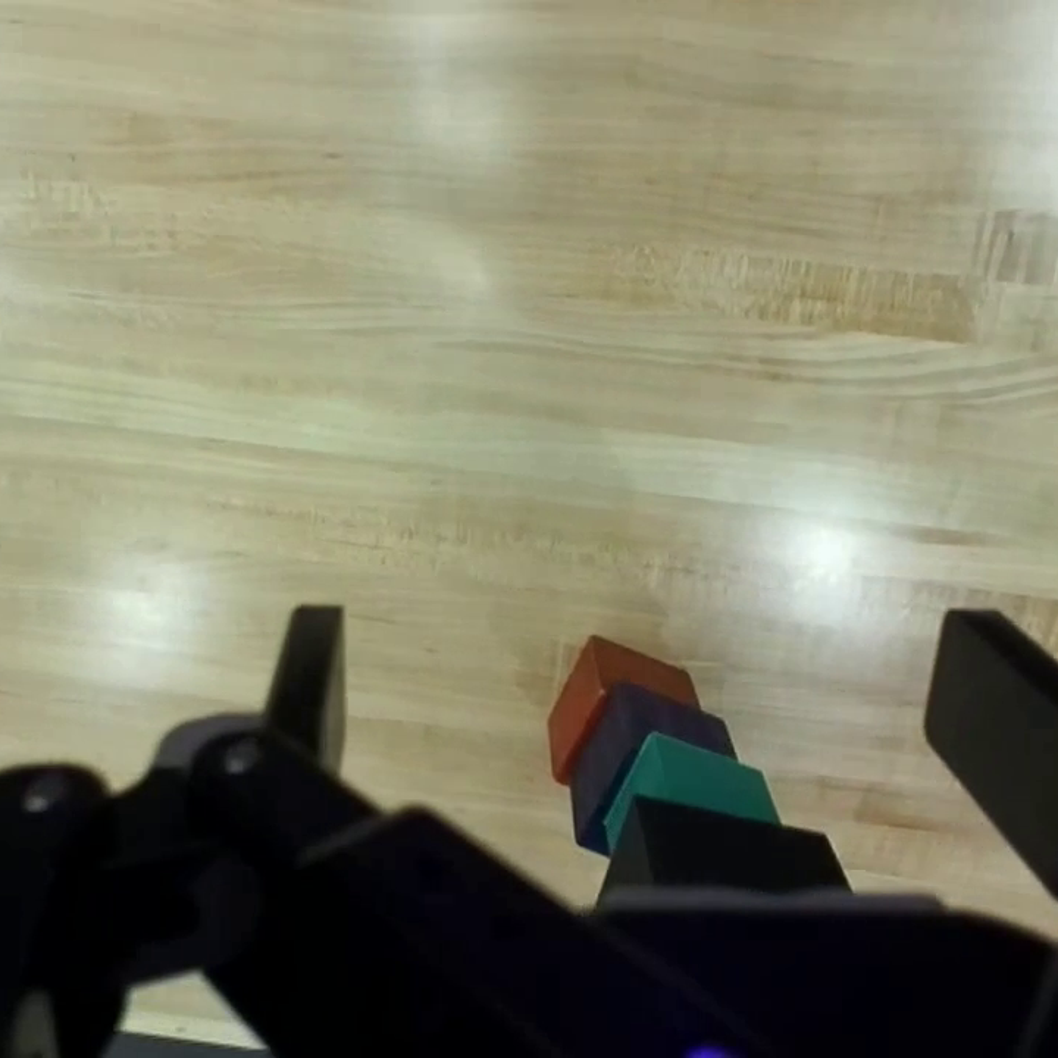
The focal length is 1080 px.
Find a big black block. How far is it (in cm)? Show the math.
Location: (686, 847)
Edge pixels: (613, 851), (828, 839)
Span in the image = sqrt((828 - 613)**2 + (851 - 839)**2) = 215 px
True span ~ 7.0 cm
Distance = focal length * true span / span in the image = 1080 * 7.0 / 215 = 35.2 cm
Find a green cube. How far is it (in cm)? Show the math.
Location: (681, 773)
Edge pixels: (618, 792), (756, 771)
Span in the image = sqrt((756 - 618)**2 + (792 - 771)**2) = 140 px
True span ~ 5.2 cm
Distance = focal length * true span / span in the image = 1080 * 5.2 / 140 = 40.1 cm
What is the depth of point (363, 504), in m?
0.480
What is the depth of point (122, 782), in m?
0.548
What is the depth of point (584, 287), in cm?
43.7
